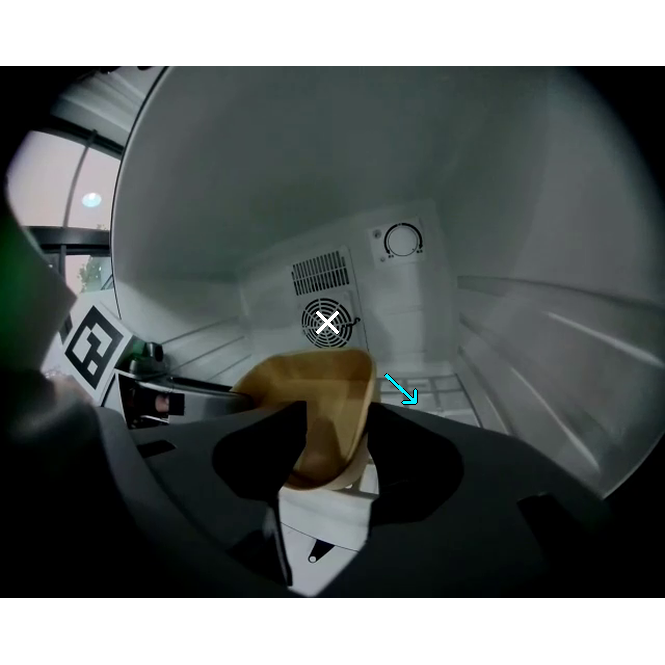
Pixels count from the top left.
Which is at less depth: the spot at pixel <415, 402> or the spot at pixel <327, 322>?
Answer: spot at pixel <415, 402>
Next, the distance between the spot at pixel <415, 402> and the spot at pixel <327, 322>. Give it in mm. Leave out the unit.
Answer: 150
